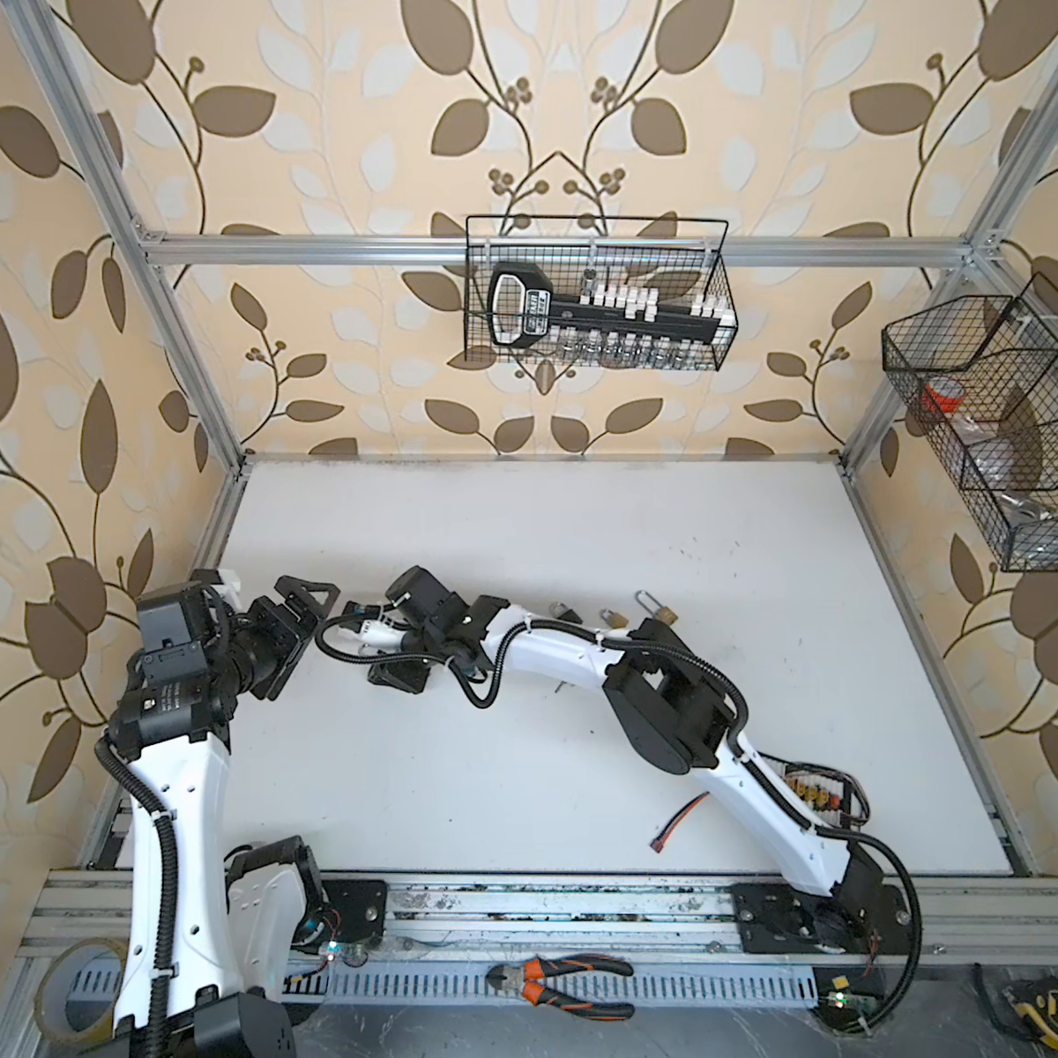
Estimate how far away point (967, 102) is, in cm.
80.5
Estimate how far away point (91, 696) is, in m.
0.864
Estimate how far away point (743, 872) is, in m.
0.784
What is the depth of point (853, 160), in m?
0.855
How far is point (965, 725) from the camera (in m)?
0.948
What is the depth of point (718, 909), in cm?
77.2
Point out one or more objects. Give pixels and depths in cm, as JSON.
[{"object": "socket set black holder", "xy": [621, 316], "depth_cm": 83.9}, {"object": "orange black pliers", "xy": [525, 979], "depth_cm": 70.3}]
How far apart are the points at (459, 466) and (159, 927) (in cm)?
90.5
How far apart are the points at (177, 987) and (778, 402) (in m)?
1.148
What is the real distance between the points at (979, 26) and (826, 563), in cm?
72.6
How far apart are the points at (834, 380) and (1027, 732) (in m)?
0.598
